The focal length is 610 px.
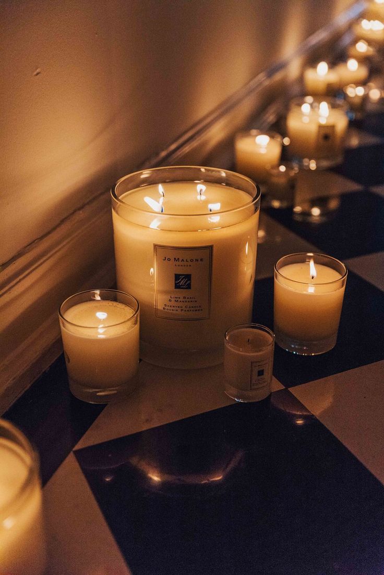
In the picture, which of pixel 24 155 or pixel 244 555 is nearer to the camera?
pixel 244 555

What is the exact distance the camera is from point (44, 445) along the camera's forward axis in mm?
655

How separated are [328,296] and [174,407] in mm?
234

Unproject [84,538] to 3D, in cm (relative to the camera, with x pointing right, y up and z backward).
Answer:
(-10, -23, -55)

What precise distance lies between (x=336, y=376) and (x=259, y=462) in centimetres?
18

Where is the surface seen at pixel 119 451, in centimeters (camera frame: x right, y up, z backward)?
(-8, -18, -65)

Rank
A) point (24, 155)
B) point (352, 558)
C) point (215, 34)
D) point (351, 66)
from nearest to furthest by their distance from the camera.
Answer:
point (352, 558) < point (24, 155) < point (215, 34) < point (351, 66)

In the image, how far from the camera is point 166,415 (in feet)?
2.28

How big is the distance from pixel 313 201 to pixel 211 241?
0.62 m

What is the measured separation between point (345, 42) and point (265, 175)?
148 cm

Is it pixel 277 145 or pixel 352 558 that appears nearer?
pixel 352 558

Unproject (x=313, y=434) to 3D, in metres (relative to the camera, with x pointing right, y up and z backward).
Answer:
(0.13, -0.16, -0.67)

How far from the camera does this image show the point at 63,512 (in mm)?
575

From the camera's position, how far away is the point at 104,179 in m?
0.91

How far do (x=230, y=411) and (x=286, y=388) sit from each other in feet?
0.27

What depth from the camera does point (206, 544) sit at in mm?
544

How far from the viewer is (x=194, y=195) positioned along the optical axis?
801 mm

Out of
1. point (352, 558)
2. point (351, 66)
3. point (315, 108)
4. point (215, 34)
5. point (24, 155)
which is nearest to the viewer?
point (352, 558)

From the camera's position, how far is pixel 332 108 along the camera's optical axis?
145cm

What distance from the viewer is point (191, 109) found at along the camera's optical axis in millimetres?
1197

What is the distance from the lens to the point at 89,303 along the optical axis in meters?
0.73

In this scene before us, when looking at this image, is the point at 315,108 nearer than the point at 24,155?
No

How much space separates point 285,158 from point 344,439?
94 centimetres
